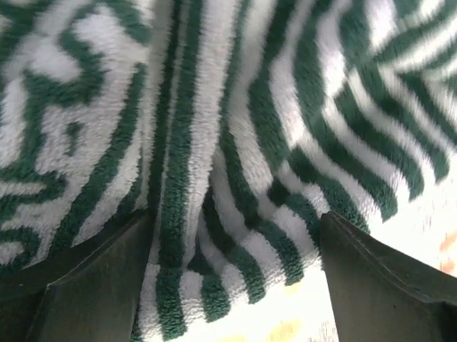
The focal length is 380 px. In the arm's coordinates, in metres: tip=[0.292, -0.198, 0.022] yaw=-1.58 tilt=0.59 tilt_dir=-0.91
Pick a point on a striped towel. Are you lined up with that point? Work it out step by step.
Striped towel: at (240, 90)
Where the gripper would land: (227, 210)
Gap right in the image ≈ 0.010 m
Gap up in the image ≈ 0.047 m
Image right, in the arm's axes = (cos(yaw), sin(yaw)) = (cos(-1.58), sin(-1.58)) = (-0.009, -1.000)
Image up, in the arm's axes = (-sin(yaw), cos(yaw)) = (1.000, -0.009)
Move = gap right × image right + gap up × image up = 0.010 × (-0.009, -1.000) + 0.047 × (1.000, -0.009) = (0.047, -0.010) m
Target = tip + move = (0.292, -0.198) + (0.047, -0.010) = (0.339, -0.208) m
Length of the move = √(0.047² + (-0.010)²) = 0.048 m
Lined up (within 0.02 m)? 0.048 ≥ 0.02, so no
